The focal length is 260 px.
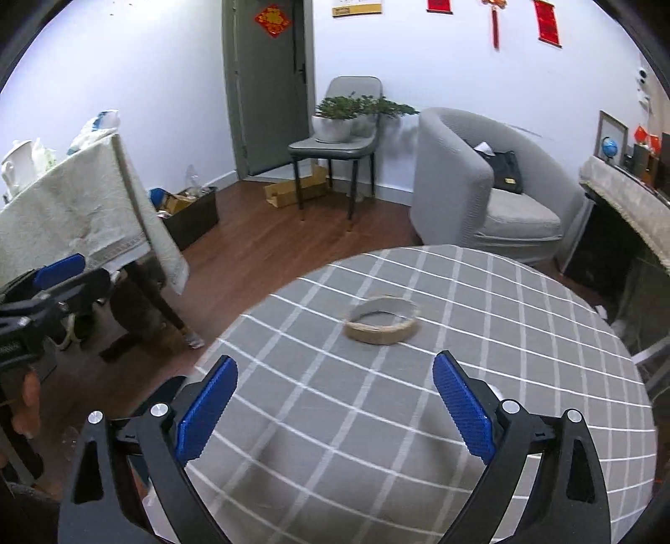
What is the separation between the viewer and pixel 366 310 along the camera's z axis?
0.704 ft

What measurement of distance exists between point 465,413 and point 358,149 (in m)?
1.21

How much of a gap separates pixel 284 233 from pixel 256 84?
1.59 meters

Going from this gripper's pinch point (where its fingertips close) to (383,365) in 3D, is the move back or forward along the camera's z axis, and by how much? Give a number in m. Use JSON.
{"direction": "forward", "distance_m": 0.051}

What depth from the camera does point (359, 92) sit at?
115.8cm

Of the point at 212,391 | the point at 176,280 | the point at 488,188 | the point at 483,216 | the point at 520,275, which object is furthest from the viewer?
the point at 483,216

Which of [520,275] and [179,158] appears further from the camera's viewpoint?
[179,158]

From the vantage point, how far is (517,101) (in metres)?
0.83

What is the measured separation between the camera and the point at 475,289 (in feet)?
0.78

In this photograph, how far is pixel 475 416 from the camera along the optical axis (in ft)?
0.22

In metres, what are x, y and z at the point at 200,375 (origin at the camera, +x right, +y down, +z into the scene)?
(-0.103, 0.073, 0.170)

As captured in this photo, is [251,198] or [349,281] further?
[251,198]

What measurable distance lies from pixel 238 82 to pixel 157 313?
1.98m

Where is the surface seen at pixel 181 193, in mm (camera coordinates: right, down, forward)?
(-983, -566, 1370)

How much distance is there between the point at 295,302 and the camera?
23.0 cm

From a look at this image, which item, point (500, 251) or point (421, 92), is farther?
point (421, 92)

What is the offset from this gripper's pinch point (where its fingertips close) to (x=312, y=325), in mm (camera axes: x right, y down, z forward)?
(-19, -1, 82)

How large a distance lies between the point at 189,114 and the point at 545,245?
2337 mm

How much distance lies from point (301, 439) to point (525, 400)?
16.8cm

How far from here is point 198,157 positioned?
165.7 centimetres

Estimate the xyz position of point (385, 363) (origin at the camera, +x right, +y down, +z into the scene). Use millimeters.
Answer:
(38, 60, 182)

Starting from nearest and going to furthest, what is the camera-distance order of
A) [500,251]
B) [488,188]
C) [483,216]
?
[488,188] → [483,216] → [500,251]

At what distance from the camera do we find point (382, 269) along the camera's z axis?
262mm

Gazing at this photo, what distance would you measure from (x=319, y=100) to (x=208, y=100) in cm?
94.0

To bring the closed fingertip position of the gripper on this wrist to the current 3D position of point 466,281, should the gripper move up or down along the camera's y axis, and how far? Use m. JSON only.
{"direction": "up", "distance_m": 0.037}

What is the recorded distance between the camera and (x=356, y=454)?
0.13m

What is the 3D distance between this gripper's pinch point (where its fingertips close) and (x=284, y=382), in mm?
66
